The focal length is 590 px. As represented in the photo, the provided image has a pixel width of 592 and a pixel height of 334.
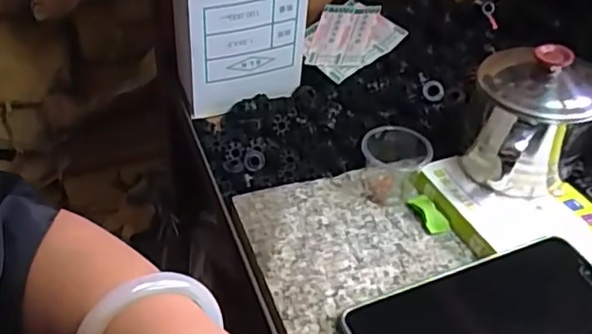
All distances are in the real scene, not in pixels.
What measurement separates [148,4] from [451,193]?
0.734 m

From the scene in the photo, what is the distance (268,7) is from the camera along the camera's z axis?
545 mm

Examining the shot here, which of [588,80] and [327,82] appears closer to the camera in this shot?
[588,80]

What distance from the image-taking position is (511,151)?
1.415 feet

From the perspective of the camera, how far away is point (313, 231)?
471 millimetres

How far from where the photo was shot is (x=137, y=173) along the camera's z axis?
1299 mm

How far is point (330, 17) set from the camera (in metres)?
0.657

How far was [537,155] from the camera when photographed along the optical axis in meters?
0.463

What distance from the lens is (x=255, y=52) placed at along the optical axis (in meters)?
0.574

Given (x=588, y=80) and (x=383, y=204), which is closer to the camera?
(x=588, y=80)

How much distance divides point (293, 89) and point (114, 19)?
0.550 m

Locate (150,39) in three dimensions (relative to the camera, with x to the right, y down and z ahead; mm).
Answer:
(-278, -243, 1093)

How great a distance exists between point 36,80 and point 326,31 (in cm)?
62.8

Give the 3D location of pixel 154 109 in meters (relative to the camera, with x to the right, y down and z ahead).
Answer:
(-0.290, -0.117, 1.177)

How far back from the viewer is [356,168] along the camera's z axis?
525 mm

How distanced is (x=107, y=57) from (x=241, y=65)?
23.43 inches

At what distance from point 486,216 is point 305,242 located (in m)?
0.133

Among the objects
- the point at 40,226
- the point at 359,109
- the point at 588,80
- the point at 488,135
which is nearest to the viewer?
the point at 40,226

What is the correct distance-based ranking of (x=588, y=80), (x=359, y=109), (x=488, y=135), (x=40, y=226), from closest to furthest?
(x=40, y=226) < (x=588, y=80) < (x=488, y=135) < (x=359, y=109)

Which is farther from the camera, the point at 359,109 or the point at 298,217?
the point at 359,109

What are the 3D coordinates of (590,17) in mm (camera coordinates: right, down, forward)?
(295, -155, 689)

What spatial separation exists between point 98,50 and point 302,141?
64.6 centimetres

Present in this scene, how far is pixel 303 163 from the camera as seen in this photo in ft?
1.757
